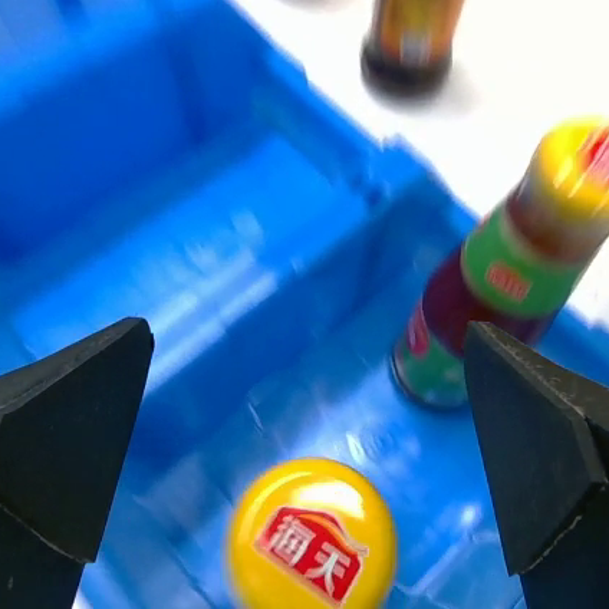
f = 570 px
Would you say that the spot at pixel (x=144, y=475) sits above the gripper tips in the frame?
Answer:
No.
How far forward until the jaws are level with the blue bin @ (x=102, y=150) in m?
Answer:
0.170 meters.
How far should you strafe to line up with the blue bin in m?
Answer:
0.121 meters left.
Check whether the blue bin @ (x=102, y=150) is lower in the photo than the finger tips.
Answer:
No.
